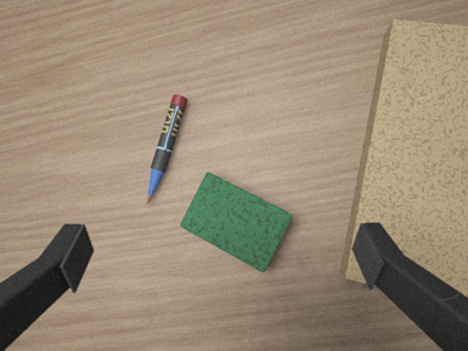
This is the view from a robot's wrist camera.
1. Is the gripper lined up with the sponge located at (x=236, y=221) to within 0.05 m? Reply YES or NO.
NO
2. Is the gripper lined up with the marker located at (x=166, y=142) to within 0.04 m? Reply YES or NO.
NO
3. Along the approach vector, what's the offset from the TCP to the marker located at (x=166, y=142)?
0.187 m
